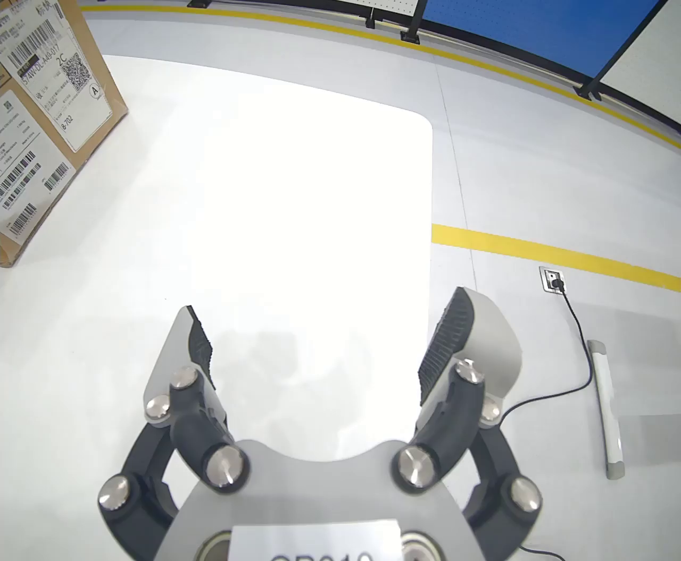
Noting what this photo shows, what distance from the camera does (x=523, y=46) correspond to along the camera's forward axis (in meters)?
1.595

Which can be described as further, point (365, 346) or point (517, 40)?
point (517, 40)

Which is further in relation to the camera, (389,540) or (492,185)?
(492,185)

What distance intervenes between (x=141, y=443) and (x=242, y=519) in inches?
1.72

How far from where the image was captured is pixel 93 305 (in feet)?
0.688

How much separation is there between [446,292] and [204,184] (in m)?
0.902

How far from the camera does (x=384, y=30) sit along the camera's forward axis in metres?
1.674

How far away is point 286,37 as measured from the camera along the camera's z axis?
60.29 inches

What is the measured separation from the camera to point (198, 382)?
76mm

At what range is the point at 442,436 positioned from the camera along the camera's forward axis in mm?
62

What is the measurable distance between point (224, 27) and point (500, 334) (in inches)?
91.94

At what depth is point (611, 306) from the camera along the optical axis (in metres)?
1.041

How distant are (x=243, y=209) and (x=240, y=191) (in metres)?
0.025

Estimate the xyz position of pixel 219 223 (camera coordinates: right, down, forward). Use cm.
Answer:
(-11.4, -5.4, 25.5)

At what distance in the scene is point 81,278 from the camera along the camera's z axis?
0.712 ft

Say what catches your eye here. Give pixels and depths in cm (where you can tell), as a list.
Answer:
- floor socket (552, 275): 106.0 cm
- box (37, 134)
- white bar (607, 404)
- black cable (589, 368)

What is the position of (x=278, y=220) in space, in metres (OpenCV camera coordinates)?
(-0.058, -0.058, 0.265)

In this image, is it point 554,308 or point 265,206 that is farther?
point 554,308
